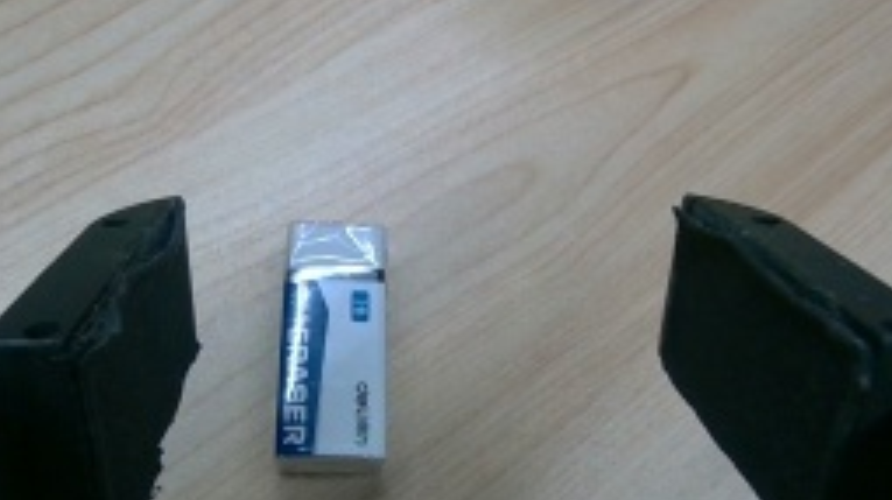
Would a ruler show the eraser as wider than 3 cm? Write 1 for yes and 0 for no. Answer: 0
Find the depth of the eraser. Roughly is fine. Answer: Approx. 13 cm
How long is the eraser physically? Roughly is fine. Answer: Approx. 4 cm
